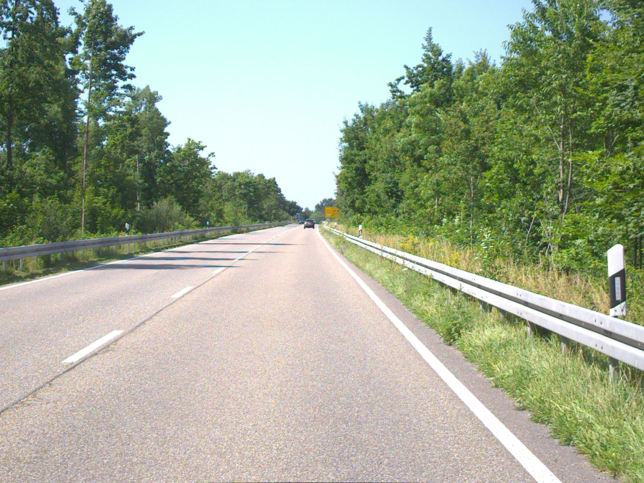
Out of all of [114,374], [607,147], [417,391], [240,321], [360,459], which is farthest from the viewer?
[607,147]

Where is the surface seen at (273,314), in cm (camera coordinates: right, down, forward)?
(-75, 113, 2146)

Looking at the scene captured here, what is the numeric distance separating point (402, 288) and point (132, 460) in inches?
802

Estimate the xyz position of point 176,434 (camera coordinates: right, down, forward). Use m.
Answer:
(-1.03, 1.35, 9.69)

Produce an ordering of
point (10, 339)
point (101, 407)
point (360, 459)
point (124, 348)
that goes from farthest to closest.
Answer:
point (10, 339) > point (124, 348) > point (101, 407) > point (360, 459)

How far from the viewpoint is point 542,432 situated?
32.8ft

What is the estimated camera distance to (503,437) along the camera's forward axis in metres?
9.60

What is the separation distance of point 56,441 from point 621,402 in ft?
12.6

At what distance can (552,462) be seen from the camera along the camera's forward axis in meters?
8.73

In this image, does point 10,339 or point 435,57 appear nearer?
point 10,339

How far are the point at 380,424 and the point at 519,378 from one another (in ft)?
8.00

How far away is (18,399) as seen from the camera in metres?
11.4

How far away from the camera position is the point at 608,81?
30.3 metres

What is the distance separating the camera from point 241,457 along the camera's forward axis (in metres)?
8.79

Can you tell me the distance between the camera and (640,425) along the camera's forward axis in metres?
8.73

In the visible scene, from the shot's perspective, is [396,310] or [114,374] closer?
[114,374]

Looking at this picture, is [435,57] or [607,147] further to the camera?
[435,57]

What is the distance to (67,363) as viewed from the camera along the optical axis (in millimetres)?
14107

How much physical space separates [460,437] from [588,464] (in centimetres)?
118

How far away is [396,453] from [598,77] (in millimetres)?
22997

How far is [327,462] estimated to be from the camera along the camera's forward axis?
8.63 meters

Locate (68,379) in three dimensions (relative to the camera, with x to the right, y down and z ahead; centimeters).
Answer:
(-236, 128, 1281)

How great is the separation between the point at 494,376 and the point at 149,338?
5.41 meters
